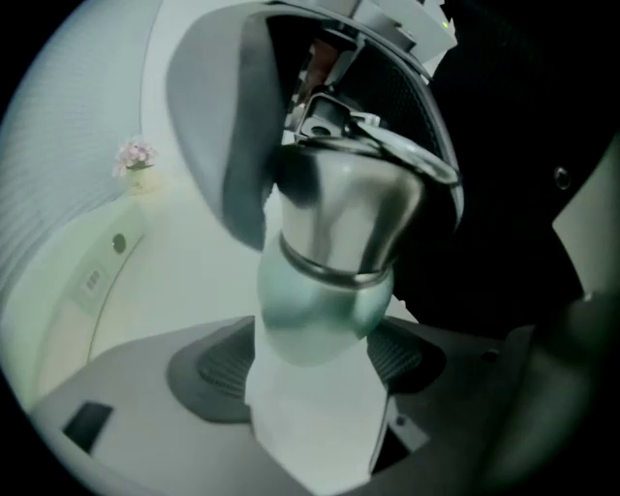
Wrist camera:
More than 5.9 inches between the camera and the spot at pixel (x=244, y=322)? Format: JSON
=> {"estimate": false}
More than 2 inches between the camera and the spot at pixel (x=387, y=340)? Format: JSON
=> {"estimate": true}
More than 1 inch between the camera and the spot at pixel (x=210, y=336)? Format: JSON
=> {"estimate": true}
